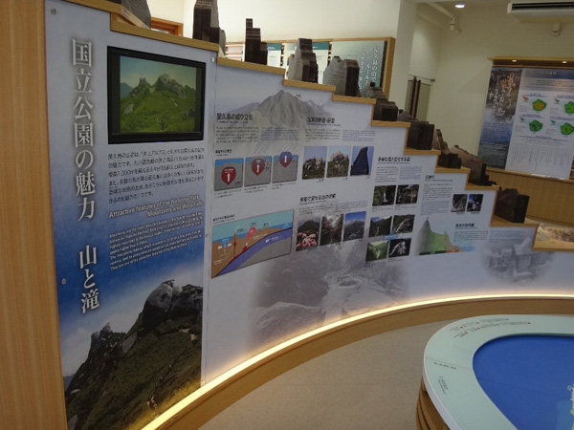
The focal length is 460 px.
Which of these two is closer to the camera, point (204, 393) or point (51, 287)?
point (51, 287)

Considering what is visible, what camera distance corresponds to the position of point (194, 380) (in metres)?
2.61

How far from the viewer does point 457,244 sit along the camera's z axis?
13.6 feet

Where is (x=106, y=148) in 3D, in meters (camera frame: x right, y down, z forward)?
(-0.72, -0.27, 1.85)

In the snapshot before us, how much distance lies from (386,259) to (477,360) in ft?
5.59

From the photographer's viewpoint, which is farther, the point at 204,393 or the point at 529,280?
the point at 529,280

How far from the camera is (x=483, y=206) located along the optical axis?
416 centimetres

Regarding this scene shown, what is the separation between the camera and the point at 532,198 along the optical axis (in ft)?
25.8

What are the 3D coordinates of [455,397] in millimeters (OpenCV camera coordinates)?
(668, 720, 1828)

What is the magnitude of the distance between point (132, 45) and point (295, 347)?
2262 millimetres

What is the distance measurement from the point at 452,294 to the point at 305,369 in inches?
68.4

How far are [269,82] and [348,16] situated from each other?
4.22 metres

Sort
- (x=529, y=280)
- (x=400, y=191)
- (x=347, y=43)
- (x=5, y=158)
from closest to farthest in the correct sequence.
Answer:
(x=5, y=158), (x=400, y=191), (x=529, y=280), (x=347, y=43)

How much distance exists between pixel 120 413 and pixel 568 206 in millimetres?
7704

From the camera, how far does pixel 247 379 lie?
2.95m

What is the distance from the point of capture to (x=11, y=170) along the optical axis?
153 cm

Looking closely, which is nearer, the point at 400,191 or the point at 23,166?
the point at 23,166

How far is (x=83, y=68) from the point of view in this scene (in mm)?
1688

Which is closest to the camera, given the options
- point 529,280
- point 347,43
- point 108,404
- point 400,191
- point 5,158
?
point 5,158

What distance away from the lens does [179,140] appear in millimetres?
2178

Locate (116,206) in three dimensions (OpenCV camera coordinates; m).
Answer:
(-0.72, -0.03, 1.95)

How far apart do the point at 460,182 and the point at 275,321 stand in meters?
2.07

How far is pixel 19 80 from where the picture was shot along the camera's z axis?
58.6 inches
